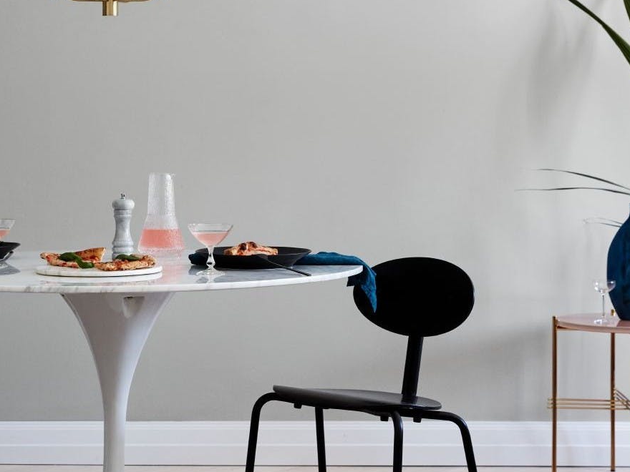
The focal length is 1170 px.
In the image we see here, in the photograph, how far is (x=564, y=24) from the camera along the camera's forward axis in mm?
4178

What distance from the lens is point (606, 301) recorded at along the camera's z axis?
166 inches

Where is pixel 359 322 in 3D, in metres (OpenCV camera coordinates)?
(0.15, 0.31, 4.16)

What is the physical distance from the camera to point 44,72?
4.00 m

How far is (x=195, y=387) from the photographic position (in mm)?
4096

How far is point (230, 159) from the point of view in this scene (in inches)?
161

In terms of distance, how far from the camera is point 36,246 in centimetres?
398

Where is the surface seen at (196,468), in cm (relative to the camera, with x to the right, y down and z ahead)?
(-41, 80, 403)

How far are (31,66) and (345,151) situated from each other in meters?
1.13

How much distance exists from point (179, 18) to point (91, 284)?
6.45 ft

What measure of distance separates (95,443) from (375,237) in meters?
1.21

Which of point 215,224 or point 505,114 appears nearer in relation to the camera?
point 215,224

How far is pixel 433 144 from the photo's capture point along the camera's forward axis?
13.6 feet

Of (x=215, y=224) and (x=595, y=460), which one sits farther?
(x=595, y=460)

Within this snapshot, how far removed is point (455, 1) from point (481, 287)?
1000mm

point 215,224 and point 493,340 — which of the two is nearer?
point 215,224

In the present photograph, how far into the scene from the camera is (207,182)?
13.4 feet

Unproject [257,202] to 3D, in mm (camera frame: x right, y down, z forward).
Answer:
(-202, -116, 4091)

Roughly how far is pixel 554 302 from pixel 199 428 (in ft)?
4.32

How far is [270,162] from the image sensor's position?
13.4 feet

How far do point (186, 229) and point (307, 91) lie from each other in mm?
675
